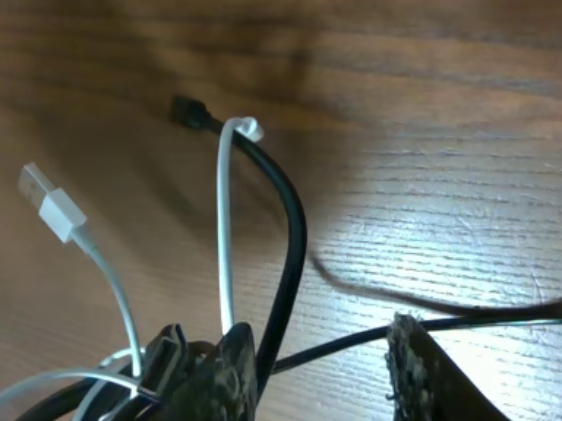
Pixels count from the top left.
I need to know: is the spot at pixel (469,124) over 8 cm from the camera?
A: Yes
B: No
Answer:
A
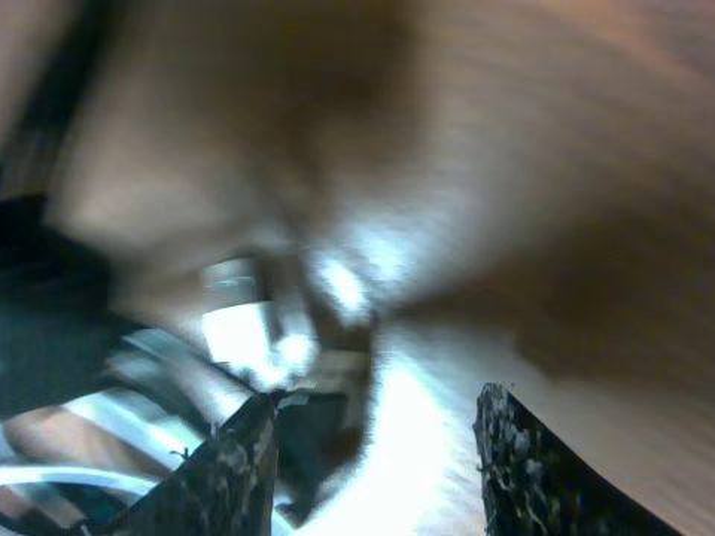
I need to know: is the spot at pixel (206,501) over 20 cm from the camera?
A: No
B: Yes
Answer:
A
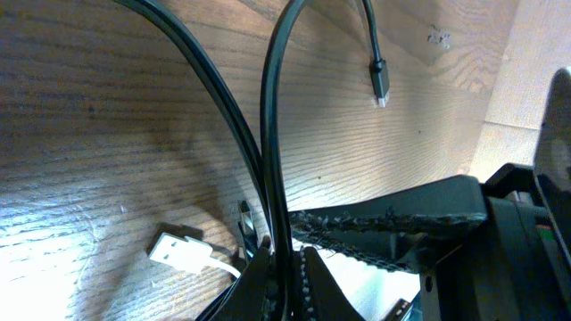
I need to know: is the spot at pixel (489,216) over 16 cm from the camera?
A: No
B: Yes
Answer:
A
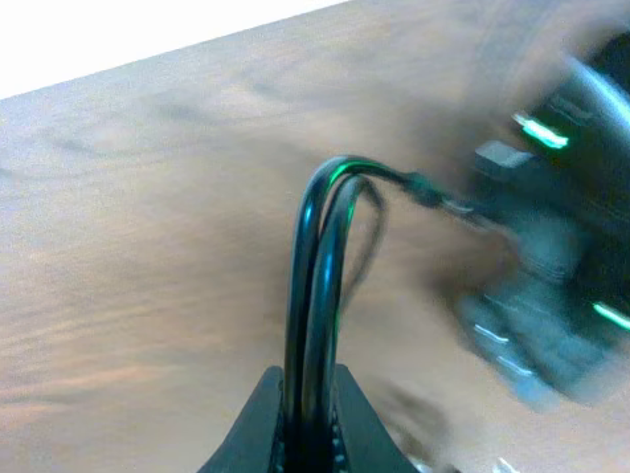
I need to know: is the spot at pixel (109,445) over 50 cm from the camera?
A: Yes
B: No
Answer:
B
